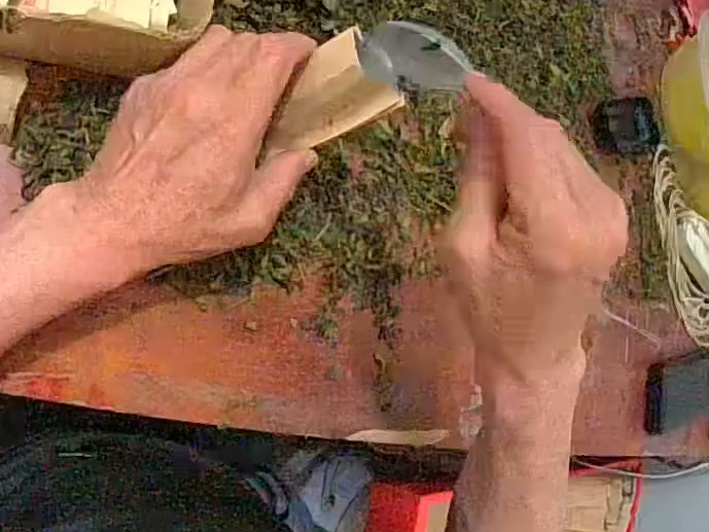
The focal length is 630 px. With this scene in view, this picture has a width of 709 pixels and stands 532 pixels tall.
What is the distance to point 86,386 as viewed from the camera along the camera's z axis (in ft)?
1.059

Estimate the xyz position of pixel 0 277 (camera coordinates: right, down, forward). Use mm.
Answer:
(-157, 5, 251)

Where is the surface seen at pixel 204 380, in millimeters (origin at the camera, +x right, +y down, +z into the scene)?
(-87, 68, 361)

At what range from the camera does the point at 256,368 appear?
37.9 centimetres

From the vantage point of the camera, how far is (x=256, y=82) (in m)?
0.286

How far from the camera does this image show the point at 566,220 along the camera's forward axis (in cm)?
23.7

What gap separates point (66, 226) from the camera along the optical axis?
271 millimetres

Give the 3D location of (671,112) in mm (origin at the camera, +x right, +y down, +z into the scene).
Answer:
(411, -179, 699)

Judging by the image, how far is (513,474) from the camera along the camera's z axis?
314mm

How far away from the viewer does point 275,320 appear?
1.274 feet

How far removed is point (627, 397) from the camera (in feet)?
1.941

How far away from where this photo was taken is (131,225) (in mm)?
279
